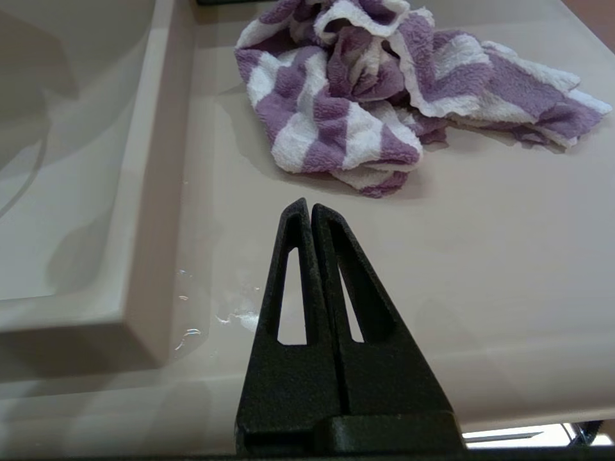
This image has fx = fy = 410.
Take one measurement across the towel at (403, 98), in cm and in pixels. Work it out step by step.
Physical span ~ 25.1 cm
Endpoints: (249, 98), (595, 98)
Apparent span = 595 - 249 = 346 px
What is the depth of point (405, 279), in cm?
24.0
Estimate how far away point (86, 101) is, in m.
0.40
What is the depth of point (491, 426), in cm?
20.3
